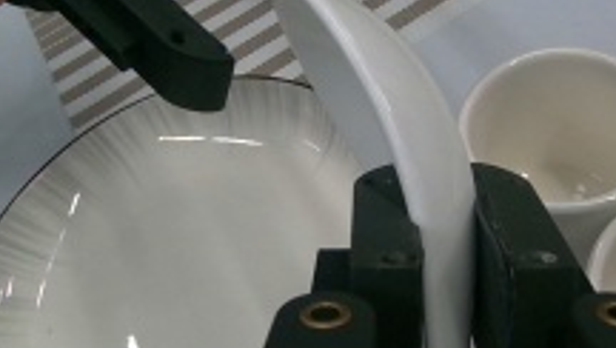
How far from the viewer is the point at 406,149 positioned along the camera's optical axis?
8.8 cm

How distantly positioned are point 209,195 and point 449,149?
20.6 centimetres

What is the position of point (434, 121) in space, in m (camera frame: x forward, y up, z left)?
(0.092, 0.008, -0.019)

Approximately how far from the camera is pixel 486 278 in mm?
83

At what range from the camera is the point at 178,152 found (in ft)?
0.959

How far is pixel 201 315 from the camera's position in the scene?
0.843ft

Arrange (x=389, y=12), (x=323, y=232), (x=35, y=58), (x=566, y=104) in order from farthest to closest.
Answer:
(x=35, y=58) > (x=389, y=12) > (x=323, y=232) > (x=566, y=104)

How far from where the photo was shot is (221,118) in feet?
0.938

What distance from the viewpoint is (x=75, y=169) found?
0.943ft

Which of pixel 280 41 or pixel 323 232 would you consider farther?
pixel 280 41

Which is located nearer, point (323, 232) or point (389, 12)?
point (323, 232)

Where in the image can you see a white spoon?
(383, 106)

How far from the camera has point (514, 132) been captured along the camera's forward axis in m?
0.216

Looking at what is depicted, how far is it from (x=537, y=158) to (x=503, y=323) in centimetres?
17.0

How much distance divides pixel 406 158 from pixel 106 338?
8.34 inches

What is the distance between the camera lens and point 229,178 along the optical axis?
0.936ft

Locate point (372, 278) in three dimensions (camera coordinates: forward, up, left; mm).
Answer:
(75, -13, -8)

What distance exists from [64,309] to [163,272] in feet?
0.138
